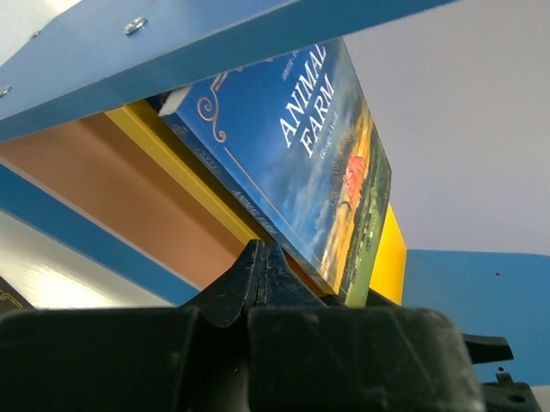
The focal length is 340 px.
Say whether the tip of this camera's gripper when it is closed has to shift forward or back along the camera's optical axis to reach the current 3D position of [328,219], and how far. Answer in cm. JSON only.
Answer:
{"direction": "forward", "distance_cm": 5.9}

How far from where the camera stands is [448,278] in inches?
20.55

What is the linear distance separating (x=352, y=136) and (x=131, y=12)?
153mm

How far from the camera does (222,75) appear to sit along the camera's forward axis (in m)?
0.135

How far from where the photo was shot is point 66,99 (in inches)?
6.05

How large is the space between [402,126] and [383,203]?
353mm

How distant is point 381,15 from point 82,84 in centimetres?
12.6

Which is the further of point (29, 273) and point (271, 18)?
point (29, 273)

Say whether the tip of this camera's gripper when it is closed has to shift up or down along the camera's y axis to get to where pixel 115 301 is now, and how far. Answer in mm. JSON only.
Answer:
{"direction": "down", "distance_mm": 95}

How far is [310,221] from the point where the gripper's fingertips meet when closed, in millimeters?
50

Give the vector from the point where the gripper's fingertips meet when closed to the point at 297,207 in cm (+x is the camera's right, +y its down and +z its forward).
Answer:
(1.7, -1.8, 3.1)

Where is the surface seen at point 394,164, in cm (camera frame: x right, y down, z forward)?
(23.0, -9.1, 66.1)

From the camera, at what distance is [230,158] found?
14.0 centimetres

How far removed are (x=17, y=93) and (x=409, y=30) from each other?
44.6cm

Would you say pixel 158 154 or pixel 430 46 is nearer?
pixel 158 154

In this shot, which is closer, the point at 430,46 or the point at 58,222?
the point at 58,222

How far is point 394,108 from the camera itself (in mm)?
556

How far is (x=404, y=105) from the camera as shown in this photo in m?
0.544

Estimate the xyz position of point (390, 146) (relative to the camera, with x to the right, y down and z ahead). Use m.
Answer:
(0.211, -0.120, 0.627)

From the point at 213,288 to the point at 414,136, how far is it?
0.584 m

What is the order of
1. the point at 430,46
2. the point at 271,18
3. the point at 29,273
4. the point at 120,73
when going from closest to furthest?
the point at 271,18 < the point at 120,73 < the point at 29,273 < the point at 430,46

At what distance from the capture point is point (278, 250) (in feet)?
0.426

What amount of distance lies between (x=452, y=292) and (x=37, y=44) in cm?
58.4

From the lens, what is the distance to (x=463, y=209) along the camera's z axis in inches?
27.99

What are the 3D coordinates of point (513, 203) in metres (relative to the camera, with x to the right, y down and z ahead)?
(0.466, -0.014, 0.657)

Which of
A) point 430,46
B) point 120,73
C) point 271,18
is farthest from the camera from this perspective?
point 430,46

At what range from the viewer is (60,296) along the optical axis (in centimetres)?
35.1
